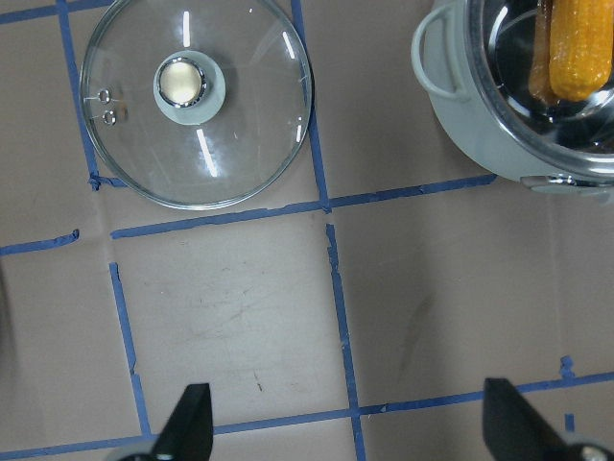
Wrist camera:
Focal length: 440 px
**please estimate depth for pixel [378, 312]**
approx. 49.2 cm

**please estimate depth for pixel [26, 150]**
approx. 47.6 cm

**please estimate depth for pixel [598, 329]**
approx. 49.0 cm

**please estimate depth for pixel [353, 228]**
approx. 48.2 cm

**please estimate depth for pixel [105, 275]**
approx. 49.2 cm

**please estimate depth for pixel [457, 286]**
approx. 48.7 cm

